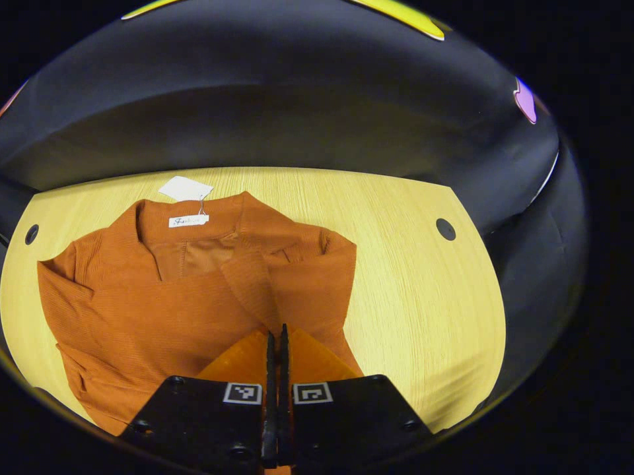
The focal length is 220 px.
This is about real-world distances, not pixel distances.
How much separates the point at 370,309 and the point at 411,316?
0.068 meters

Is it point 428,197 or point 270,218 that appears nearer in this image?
point 270,218

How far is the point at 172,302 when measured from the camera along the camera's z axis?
16.7 centimetres

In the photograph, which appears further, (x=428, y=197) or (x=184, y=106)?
(x=428, y=197)

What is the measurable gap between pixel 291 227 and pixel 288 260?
47 mm

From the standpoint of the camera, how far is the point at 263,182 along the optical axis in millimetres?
302

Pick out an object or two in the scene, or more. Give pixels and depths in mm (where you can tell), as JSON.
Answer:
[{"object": "garment", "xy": [137, 310], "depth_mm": 148}, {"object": "sleeve", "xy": [256, 280]}]

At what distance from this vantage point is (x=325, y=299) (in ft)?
0.693

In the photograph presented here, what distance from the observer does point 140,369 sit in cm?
11.4

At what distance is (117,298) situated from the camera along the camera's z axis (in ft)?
0.476

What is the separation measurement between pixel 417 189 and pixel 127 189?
0.546m

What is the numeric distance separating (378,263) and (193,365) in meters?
0.260

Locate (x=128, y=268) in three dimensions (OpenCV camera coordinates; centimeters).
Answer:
(-21.9, 4.1, 17.2)

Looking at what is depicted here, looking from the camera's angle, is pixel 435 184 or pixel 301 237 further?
pixel 435 184

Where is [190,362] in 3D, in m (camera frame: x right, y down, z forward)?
(-0.112, 0.135, 0.138)

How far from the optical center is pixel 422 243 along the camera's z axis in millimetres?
320

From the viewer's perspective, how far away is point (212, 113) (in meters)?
0.193

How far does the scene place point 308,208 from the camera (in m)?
0.297
